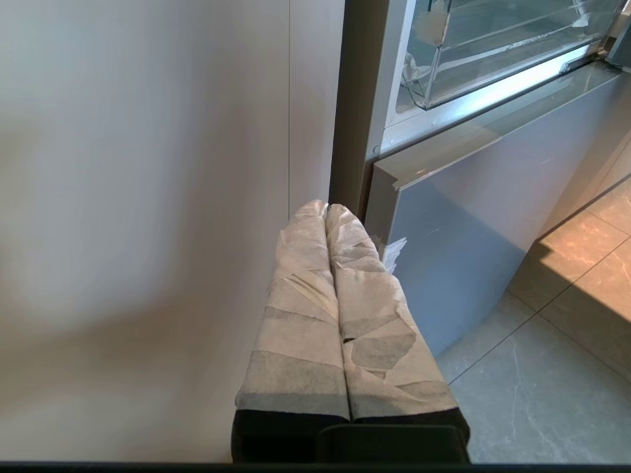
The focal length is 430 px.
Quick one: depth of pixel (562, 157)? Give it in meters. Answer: 0.864
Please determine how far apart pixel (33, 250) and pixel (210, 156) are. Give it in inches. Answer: 7.1
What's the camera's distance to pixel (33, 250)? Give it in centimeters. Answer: 35.8
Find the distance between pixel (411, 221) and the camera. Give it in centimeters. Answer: 60.0
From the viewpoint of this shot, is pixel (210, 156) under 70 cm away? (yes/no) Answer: Yes
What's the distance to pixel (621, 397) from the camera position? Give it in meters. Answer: 1.218
